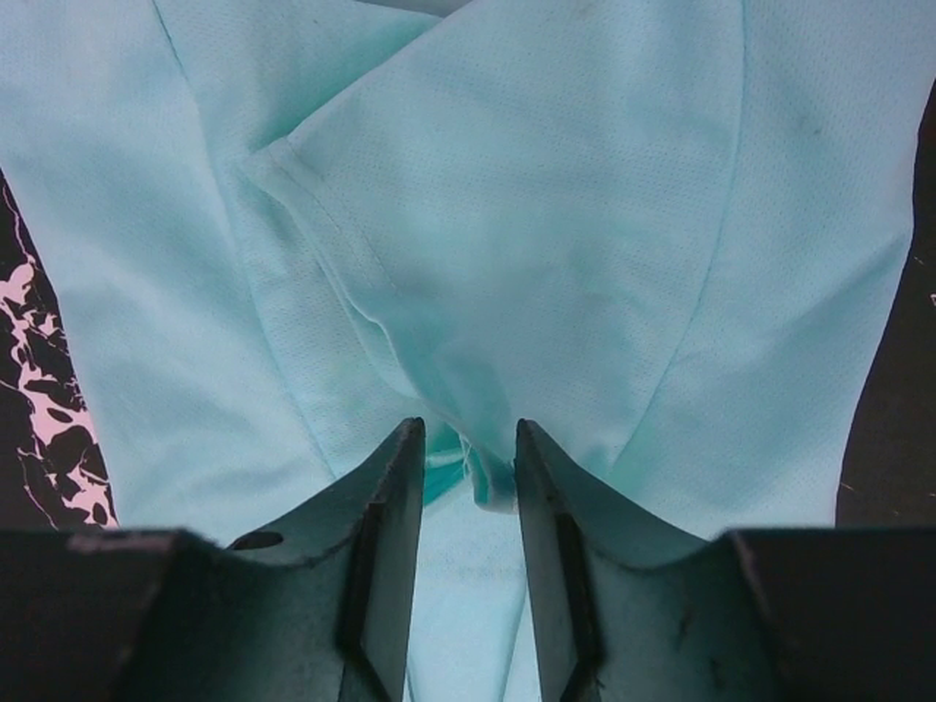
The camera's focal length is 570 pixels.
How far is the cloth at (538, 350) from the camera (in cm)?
17.9
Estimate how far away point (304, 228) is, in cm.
17.2
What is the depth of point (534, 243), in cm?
16.8
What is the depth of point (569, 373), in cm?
17.8
